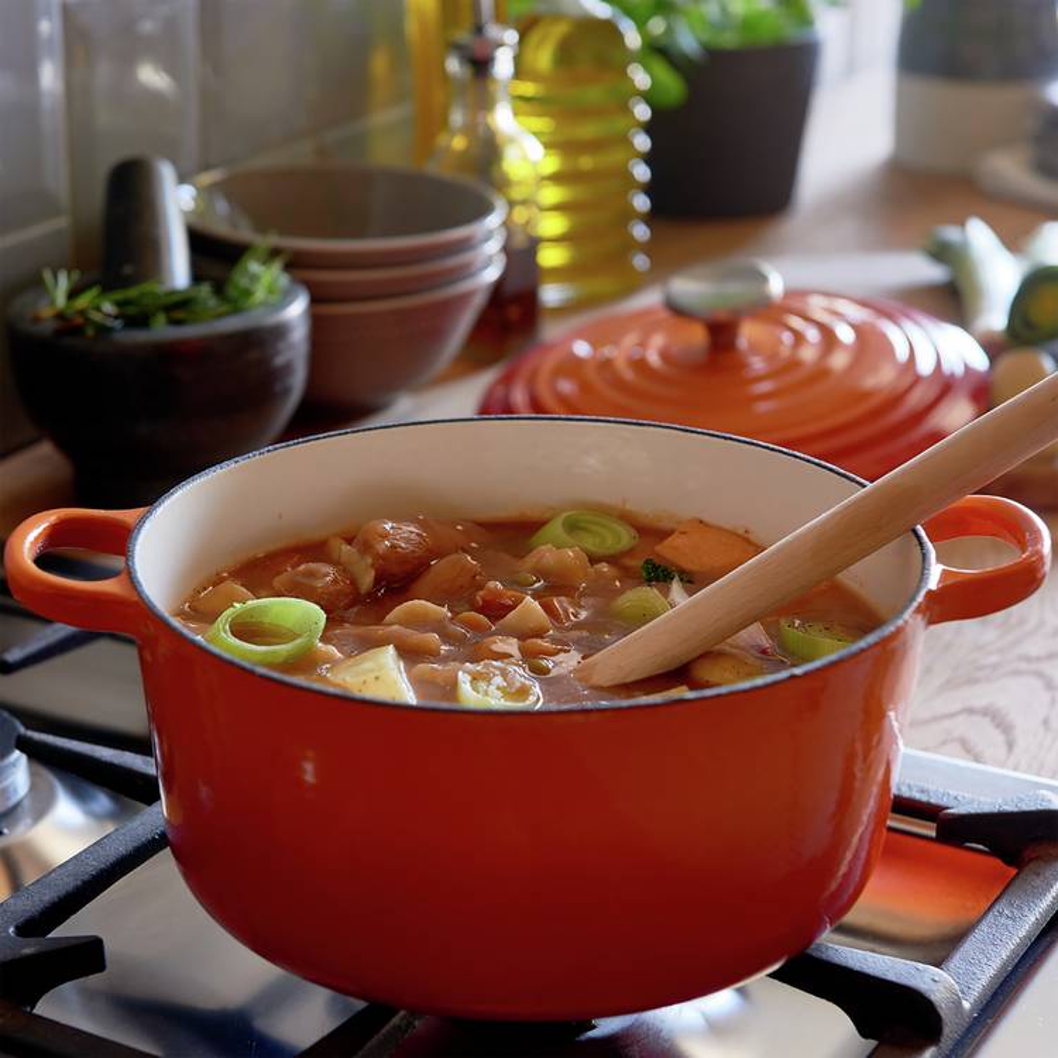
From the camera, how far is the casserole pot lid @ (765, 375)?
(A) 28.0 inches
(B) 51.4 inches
(B)
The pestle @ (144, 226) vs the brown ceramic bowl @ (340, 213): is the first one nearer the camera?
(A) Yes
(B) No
(A)
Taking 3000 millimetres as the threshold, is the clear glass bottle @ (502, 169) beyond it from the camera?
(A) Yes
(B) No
(B)
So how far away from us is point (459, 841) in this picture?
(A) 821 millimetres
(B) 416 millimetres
(A)
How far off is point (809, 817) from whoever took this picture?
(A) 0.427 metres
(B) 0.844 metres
(B)
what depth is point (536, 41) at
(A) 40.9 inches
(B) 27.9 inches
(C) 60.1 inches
(C)
